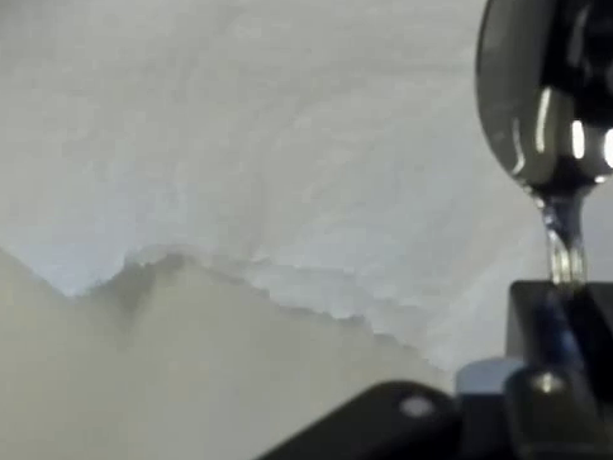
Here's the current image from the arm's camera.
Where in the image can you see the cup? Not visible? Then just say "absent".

absent

Please report the distance between the lens and the surface at (242,189). [mm]

Roughly 235 mm

Could you estimate how far the surface at (131,420) is from the camera? [mm]

Roughly 250 mm

